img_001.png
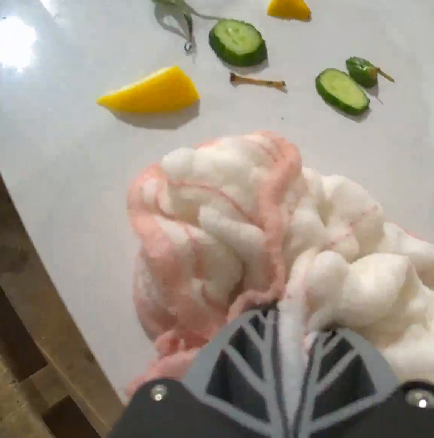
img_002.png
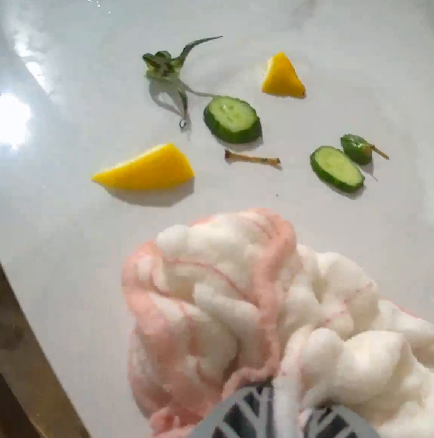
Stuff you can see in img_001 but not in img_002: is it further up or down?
down
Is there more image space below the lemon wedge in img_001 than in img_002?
yes
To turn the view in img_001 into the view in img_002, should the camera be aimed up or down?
up
